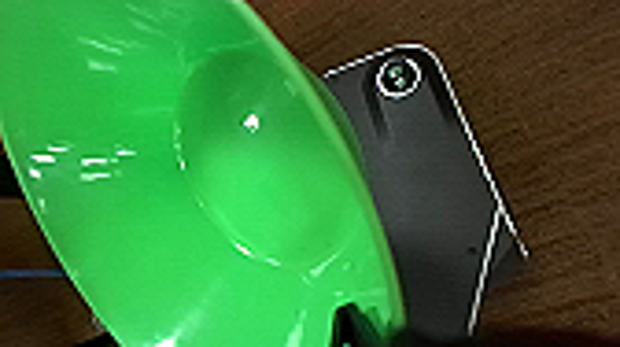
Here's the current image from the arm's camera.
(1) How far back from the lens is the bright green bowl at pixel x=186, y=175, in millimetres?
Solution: 199 millimetres
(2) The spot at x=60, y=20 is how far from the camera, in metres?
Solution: 0.153 metres
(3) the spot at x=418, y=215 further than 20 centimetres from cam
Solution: yes
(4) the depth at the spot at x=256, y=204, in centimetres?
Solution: 18.5 centimetres
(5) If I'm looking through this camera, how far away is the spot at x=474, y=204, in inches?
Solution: 15.1 inches
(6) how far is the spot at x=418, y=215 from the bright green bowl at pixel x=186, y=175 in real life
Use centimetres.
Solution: 29.3 centimetres
